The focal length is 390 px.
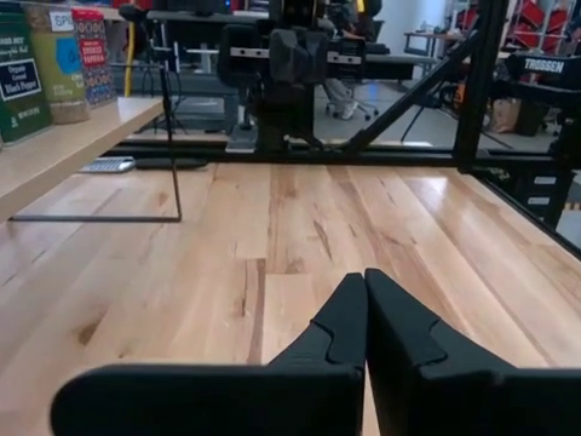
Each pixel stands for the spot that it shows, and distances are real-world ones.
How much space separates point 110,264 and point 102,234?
7.4 centimetres

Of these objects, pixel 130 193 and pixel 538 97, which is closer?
pixel 130 193

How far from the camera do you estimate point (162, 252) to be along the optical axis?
444 millimetres

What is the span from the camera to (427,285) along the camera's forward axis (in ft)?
1.28

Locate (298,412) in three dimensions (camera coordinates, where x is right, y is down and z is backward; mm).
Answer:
(1, 18, -35)

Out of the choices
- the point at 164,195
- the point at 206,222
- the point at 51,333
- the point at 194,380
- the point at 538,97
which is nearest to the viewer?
the point at 194,380

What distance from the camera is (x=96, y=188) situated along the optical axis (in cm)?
61.0

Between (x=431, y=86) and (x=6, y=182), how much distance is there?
663 millimetres

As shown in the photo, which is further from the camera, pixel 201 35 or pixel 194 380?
pixel 201 35

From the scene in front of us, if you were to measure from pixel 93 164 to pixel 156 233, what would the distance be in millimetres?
284

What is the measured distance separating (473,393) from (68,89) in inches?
14.31

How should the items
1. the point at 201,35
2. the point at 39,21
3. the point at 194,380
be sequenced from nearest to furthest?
the point at 194,380 → the point at 39,21 → the point at 201,35

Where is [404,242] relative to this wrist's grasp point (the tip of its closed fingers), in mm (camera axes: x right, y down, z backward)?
(119, 10, -361)

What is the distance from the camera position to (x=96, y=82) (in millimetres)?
390

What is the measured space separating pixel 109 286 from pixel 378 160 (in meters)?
0.52

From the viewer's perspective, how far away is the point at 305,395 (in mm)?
35

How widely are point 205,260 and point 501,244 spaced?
1.173 ft

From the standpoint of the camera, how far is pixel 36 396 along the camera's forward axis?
0.909 ft

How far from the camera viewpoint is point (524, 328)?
33.0 cm

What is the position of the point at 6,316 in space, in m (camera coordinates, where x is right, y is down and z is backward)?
(-0.236, 0.083, -0.350)

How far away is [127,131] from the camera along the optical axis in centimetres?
35.0

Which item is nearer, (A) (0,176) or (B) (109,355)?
(A) (0,176)

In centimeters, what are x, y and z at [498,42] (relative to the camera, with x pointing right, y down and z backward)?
(35.4, -30.0, -63.6)

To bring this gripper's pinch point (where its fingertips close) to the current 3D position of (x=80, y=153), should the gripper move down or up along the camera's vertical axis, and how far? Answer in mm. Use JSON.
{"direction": "up", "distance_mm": 63}

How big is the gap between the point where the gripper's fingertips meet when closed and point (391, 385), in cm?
3.9

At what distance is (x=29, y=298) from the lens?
0.37 m

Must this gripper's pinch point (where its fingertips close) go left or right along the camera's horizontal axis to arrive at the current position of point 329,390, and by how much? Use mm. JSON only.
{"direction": "left", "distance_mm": 18}
